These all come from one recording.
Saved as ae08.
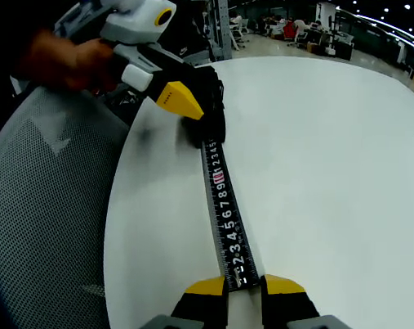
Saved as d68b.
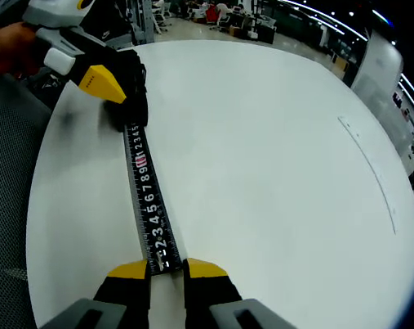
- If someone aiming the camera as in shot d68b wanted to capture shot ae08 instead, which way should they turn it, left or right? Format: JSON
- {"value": "left"}
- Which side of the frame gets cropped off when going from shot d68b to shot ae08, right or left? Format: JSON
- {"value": "right"}
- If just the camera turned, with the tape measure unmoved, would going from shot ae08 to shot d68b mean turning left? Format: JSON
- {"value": "no"}
